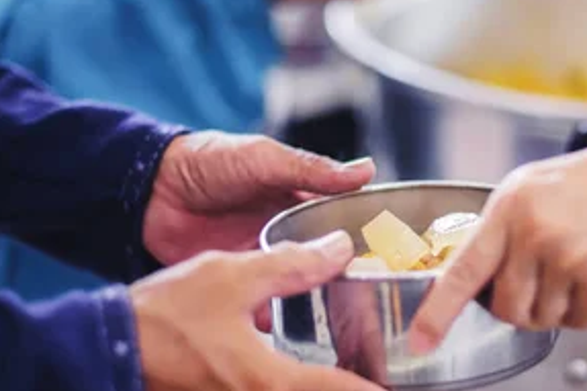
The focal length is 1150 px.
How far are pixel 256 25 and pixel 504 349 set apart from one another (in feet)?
2.97

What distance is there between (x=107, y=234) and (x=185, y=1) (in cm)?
59

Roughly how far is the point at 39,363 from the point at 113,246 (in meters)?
0.33

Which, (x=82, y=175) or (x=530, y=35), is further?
(x=530, y=35)

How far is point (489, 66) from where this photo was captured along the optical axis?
1.71 m

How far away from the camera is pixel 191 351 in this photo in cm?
54

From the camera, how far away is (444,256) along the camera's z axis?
63cm

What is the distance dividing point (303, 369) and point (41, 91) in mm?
423

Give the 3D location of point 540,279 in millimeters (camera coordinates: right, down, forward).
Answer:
(122, 42, 560)

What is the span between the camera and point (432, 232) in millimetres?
651

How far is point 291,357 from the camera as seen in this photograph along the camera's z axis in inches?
23.2

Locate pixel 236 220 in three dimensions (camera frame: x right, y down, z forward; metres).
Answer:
(-0.04, 0.02, 0.84)

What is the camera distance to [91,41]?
4.27 feet

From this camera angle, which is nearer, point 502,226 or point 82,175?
point 502,226

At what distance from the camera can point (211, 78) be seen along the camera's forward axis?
1428 millimetres

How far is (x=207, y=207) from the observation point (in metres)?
0.83

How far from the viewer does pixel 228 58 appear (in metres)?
1.42

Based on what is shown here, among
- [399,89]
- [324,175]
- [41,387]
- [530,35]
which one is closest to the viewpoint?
[41,387]

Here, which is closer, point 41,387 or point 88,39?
point 41,387

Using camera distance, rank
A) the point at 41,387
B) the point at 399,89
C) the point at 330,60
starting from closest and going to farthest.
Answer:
the point at 41,387 → the point at 399,89 → the point at 330,60

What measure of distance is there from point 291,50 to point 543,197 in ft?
5.31

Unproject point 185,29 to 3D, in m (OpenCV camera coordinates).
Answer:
(-0.13, -0.20, 1.38)

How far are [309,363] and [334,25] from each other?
81 centimetres
